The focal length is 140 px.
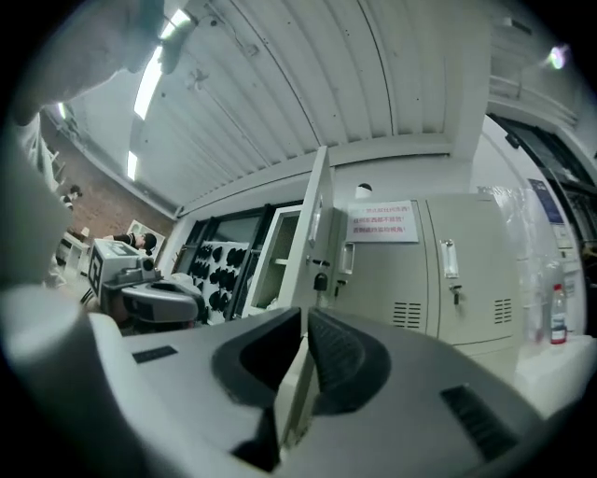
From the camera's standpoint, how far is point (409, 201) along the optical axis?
0.388m

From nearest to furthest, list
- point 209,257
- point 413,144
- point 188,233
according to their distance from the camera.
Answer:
point 413,144 < point 209,257 < point 188,233

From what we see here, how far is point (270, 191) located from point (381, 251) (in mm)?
1600

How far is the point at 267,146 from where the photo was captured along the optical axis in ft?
4.684

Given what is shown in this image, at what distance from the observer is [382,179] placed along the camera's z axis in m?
1.011

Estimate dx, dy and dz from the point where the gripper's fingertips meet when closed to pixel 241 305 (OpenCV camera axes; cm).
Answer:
(-69.2, 72.5, 131.8)

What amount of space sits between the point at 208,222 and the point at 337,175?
110.70 inches

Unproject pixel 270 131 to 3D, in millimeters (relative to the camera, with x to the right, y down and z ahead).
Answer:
(-343, -1112, 1249)

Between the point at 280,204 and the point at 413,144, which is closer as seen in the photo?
the point at 413,144

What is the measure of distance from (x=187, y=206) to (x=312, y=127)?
387.8cm

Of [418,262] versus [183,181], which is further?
[183,181]

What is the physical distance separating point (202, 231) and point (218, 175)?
4.502 ft

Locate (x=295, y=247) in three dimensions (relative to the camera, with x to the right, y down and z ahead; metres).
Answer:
(-0.011, 0.016, 0.206)

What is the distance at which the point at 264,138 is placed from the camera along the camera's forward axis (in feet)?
4.393

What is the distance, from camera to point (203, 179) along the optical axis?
7.035 feet

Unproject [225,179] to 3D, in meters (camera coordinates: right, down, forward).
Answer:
(-1.292, -0.959, 2.073)

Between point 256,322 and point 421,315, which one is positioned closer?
point 256,322

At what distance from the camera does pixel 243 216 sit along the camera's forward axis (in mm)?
2322

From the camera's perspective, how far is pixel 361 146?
1132 mm

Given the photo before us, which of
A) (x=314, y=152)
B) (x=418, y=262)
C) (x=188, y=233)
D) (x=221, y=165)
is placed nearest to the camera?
(x=418, y=262)

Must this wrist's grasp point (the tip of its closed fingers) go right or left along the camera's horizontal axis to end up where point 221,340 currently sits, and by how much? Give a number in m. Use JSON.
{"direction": "left", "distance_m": 0.030}

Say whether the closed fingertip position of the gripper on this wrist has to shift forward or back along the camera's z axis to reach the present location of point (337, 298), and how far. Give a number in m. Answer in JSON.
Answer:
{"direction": "forward", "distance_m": 0.258}

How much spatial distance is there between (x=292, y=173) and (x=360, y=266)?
139.7 cm

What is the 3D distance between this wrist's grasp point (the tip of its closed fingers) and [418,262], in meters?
0.371

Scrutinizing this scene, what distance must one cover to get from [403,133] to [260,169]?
5.610 feet

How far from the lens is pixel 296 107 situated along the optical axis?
0.997 m

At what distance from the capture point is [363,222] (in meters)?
0.430
